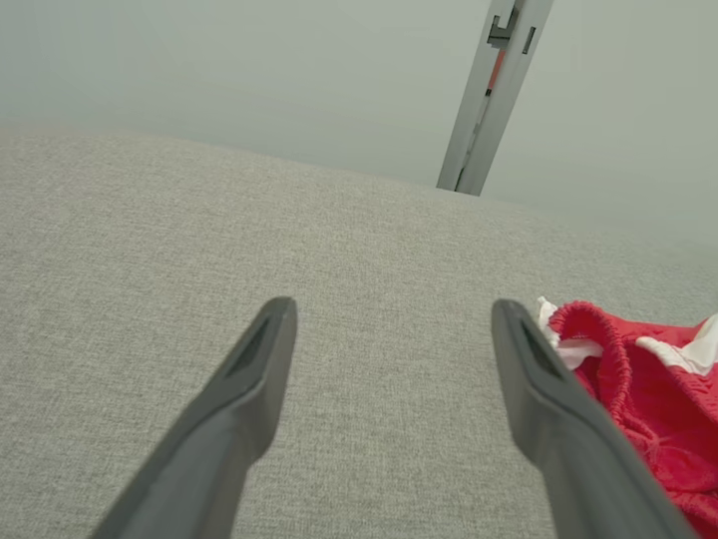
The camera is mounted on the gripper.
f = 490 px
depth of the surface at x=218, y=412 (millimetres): 75
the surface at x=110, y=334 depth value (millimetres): 231
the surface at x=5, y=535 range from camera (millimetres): 157
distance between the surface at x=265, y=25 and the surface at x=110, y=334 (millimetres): 545
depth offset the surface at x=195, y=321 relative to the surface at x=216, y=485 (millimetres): 179
